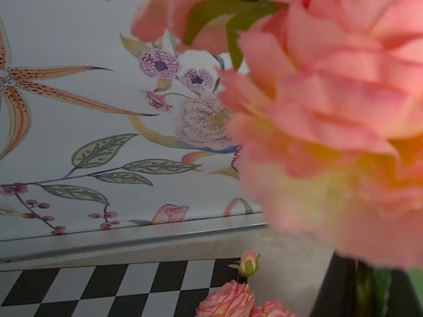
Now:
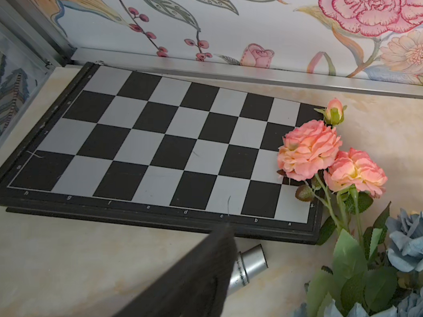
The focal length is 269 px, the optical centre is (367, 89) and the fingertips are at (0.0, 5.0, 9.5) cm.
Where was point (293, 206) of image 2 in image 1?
out of view
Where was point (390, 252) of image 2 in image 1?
out of view
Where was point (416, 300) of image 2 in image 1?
out of view
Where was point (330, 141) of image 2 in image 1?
[242, 302]
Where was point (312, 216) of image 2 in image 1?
out of view
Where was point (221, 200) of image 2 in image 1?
out of view
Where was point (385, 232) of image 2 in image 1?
out of view
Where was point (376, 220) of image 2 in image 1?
out of view
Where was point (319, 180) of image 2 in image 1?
out of view
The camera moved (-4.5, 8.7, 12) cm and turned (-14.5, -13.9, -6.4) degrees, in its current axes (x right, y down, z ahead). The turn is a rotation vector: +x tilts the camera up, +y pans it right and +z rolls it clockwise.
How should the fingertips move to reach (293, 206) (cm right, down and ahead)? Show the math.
Match in image 1: out of view, so can't triangulate
Depth ~ 30.7 cm
Right of the camera ~ -8.4 cm
Down from the camera ~ 12.5 cm
From the fingertips = (right, down, depth) - fingertips = (-8.4, 12.5, 30.7) - (0.0, 5.0, 9.5) = (-8.4, 7.5, 21.2) cm
If I closed now, would that point be between the fingertips? no
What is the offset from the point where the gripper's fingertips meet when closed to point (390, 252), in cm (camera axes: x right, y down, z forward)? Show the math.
Match in image 1: out of view, so can't triangulate
Depth ~ 24.6 cm
Right of the camera ~ 2.1 cm
Down from the camera ~ 13.9 cm
From the fingertips = (right, down, depth) - fingertips = (2.1, 13.9, 24.6) - (0.0, 5.0, 9.5) = (2.1, 8.9, 15.1) cm
If I closed now, would that point be between the fingertips? no
